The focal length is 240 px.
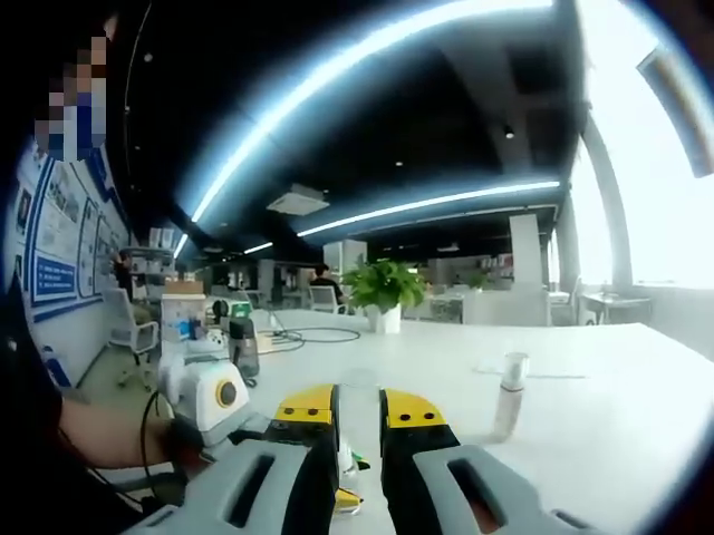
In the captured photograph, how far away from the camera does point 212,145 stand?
2.218m

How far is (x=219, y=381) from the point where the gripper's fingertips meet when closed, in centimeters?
14.9

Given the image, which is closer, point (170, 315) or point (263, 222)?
point (170, 315)

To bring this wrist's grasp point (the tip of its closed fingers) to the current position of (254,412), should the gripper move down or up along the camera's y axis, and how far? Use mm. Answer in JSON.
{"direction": "down", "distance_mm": 95}

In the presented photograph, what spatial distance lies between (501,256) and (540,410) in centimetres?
519.7

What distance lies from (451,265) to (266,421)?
5312mm

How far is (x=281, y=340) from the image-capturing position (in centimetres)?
84.9

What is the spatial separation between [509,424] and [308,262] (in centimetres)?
543.6

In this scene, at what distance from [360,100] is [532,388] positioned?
2.554 meters

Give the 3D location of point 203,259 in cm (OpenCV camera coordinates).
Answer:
(-405.7, -38.7, 487.6)

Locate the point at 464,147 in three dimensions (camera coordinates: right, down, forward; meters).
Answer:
(1.229, -1.600, 2.494)

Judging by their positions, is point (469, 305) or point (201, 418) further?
point (469, 305)

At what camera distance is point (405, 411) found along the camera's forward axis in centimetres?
8.2

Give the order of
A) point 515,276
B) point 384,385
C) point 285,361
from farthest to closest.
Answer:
point 515,276, point 285,361, point 384,385

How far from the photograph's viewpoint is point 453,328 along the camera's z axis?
3.363ft

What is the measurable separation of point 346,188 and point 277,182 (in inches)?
44.20

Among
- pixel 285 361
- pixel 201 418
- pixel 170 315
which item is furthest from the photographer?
pixel 170 315

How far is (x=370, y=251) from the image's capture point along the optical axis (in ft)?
18.686

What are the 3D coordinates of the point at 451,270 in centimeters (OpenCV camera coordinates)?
(189.1, -9.8, 509.3)

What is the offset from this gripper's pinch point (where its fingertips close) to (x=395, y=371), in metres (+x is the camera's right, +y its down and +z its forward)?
(0.059, 0.184, 0.419)

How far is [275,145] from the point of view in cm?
253.2

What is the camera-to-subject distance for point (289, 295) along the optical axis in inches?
205.74

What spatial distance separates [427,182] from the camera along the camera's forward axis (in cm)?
334.1

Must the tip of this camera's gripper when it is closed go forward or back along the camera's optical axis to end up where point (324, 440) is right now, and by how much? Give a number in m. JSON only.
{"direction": "back", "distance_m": 0.066}

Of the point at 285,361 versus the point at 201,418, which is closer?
the point at 201,418

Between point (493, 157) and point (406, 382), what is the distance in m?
3.197

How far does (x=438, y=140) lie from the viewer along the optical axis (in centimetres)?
244.9
